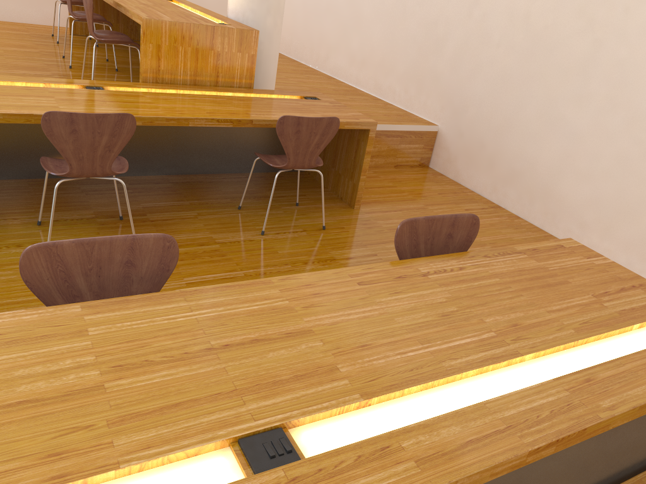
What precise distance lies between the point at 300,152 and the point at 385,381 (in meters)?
2.04

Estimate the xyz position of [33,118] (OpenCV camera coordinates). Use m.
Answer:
(-1.33, -0.57, 2.58)

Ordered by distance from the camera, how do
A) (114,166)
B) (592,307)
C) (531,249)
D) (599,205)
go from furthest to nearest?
(599,205) → (114,166) → (531,249) → (592,307)

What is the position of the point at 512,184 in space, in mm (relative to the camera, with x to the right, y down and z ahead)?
(1435, -432, 4235)

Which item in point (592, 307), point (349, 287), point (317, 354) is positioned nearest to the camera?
point (317, 354)

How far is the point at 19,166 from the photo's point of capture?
3322 millimetres

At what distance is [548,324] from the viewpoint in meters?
1.60

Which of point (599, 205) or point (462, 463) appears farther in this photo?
point (599, 205)

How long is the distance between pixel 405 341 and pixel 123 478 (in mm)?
726

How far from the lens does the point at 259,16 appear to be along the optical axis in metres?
4.11

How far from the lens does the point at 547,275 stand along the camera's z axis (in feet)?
6.21

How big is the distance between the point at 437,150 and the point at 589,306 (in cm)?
333

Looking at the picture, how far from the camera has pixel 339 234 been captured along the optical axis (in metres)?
3.39

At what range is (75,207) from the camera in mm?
3133

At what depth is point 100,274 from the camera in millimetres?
1474

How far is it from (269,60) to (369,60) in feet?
5.45

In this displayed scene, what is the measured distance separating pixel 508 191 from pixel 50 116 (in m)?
3.21

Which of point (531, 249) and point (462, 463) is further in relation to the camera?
point (531, 249)

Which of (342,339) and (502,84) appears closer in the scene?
(342,339)

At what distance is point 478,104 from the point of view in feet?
14.6

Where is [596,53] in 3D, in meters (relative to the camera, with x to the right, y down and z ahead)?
(1.75, -1.20, 3.57)

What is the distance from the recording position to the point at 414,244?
1.95m

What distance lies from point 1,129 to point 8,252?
97 cm
